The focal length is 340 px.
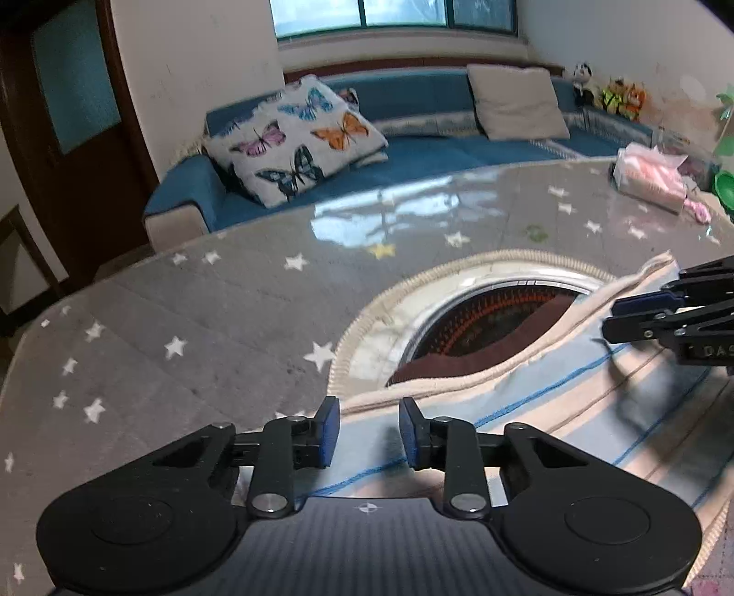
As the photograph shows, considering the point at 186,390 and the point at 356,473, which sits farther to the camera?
the point at 186,390

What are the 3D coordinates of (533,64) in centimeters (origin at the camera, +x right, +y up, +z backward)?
(125.8, 198.4, -179.9)

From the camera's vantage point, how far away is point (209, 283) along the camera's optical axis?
1.024ft

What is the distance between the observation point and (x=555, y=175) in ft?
1.386

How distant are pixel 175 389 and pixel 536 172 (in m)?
0.528

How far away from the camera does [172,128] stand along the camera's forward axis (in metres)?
1.299

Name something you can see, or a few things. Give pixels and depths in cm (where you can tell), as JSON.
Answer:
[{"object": "pink tissue pack", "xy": [652, 179]}, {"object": "green bowl", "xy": [725, 188]}, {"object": "butterfly pillow", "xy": [298, 138], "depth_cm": 115.6}, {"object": "blue sofa", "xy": [413, 151], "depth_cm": 139.7}, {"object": "striped garment", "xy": [574, 413], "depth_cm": 17.9}, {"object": "grey star-patterned table", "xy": [207, 349], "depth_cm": 25.1}]

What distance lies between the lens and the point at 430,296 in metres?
0.268

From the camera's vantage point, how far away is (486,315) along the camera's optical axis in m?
0.250

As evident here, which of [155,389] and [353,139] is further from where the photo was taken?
[353,139]

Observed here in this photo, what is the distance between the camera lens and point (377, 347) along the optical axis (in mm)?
238

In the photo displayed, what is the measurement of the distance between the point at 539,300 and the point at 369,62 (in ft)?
6.594

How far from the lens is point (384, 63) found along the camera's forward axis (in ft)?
5.188

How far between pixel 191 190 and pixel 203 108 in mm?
790

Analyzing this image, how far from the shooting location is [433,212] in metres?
0.360

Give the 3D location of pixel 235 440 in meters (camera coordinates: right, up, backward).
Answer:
(-0.040, -0.035, -0.093)

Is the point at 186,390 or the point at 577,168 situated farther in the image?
the point at 577,168

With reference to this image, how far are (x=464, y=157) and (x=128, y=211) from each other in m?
1.866
